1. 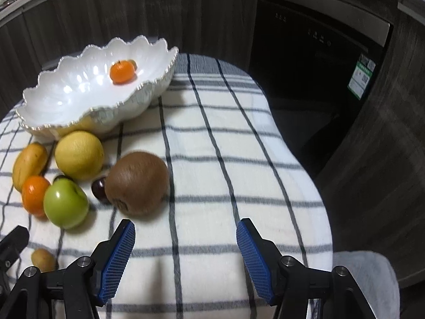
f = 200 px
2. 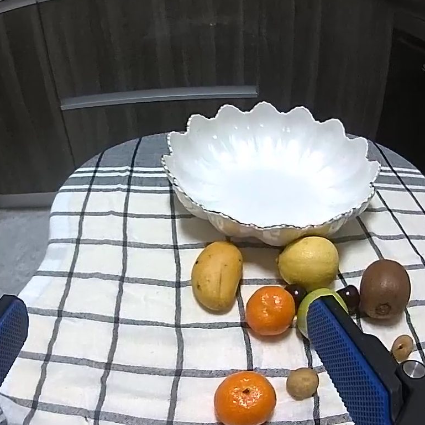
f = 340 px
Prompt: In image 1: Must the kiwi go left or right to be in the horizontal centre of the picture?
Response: right

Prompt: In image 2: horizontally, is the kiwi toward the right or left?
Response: right

